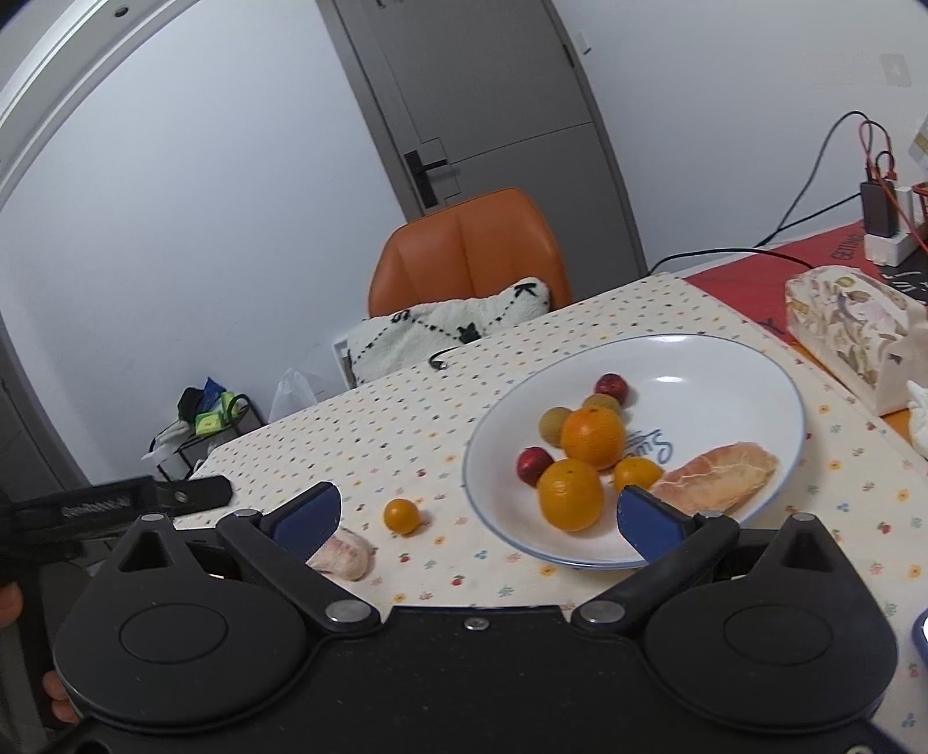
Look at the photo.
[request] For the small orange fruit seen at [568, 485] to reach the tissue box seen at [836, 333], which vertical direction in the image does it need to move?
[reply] Up.
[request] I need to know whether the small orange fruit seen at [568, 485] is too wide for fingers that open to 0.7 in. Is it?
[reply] Yes.
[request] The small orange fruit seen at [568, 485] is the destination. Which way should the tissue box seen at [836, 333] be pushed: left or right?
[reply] Left.
